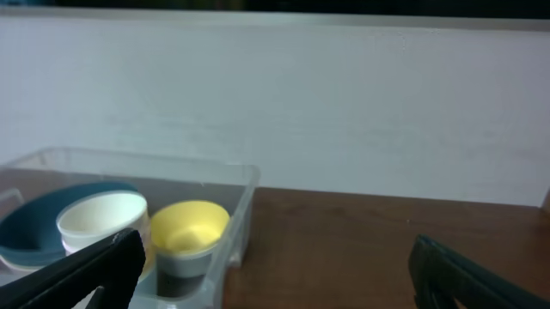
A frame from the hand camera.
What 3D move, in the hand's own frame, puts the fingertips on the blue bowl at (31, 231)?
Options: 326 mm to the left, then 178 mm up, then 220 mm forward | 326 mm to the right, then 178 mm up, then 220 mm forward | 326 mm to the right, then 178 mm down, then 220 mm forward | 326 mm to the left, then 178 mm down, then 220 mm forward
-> 326 mm to the left, then 178 mm down, then 220 mm forward
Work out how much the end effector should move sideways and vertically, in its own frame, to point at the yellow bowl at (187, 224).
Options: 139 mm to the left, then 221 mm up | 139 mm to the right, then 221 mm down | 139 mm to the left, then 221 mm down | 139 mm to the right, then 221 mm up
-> 139 mm to the left, then 221 mm down
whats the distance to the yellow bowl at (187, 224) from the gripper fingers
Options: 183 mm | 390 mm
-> 390 mm
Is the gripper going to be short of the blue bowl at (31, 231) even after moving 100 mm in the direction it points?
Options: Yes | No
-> Yes
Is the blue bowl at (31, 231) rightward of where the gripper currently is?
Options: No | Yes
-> No
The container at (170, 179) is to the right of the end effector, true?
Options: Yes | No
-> No
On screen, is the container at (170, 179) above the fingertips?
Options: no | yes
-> yes
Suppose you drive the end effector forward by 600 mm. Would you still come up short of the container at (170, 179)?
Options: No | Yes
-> No
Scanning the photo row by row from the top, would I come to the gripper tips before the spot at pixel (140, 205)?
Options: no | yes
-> no
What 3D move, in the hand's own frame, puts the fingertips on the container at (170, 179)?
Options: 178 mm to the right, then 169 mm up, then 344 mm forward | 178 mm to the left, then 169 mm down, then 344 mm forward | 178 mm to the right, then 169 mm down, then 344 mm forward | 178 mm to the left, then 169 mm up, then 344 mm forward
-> 178 mm to the left, then 169 mm down, then 344 mm forward
